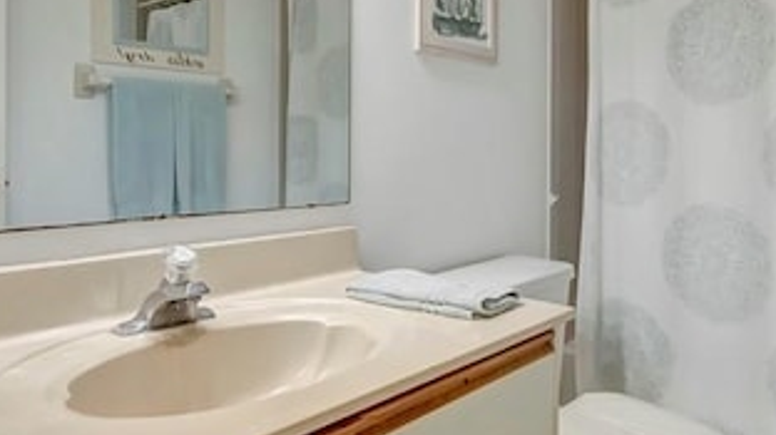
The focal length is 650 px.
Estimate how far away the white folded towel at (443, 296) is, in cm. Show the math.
Edge pixels: (352, 279), (515, 307)
Real size ≈ 27.0 cm
Size in pixels = √((515 − 352)² + (307 − 279)²) = 165 px
Depth = focal length × real size / size in pixels = 650 × 27.0 / 165 = 106.4 cm
